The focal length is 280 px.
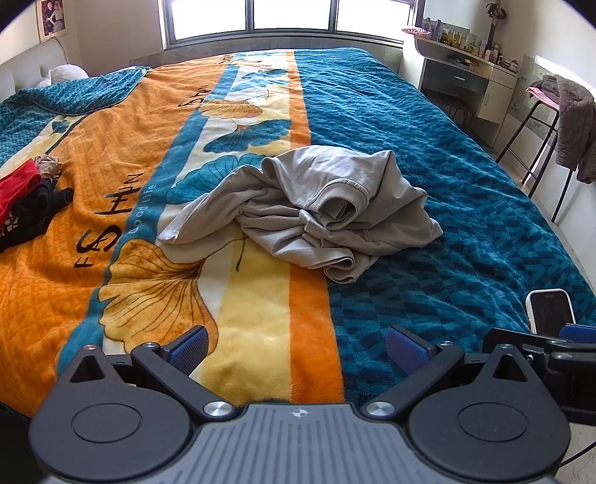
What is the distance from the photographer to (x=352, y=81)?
34.45 inches

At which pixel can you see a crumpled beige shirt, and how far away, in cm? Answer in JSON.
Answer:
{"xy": [328, 201], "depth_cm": 33.6}

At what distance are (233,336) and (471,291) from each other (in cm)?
28.9

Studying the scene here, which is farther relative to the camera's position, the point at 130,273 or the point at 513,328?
the point at 130,273

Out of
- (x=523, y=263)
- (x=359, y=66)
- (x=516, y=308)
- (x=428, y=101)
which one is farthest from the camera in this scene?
(x=359, y=66)

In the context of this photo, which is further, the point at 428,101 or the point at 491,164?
the point at 428,101

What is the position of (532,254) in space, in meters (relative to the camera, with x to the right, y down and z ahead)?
(0.367, -0.013, 0.326)

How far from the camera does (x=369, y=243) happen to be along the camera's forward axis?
1.101ft

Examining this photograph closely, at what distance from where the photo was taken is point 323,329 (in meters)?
0.268

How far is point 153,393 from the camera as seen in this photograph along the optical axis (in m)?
0.060

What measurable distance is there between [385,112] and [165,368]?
2.596 ft

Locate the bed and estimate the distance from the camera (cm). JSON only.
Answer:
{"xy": [428, 123], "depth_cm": 59.9}

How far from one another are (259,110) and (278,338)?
613mm

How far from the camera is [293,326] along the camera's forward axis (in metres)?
0.270

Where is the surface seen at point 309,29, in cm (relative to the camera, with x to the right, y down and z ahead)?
(6.8, -185.4, 162.6)

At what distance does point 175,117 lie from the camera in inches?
25.70

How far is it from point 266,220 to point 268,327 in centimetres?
15.7

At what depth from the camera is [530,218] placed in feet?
1.199

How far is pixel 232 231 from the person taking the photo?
381 mm
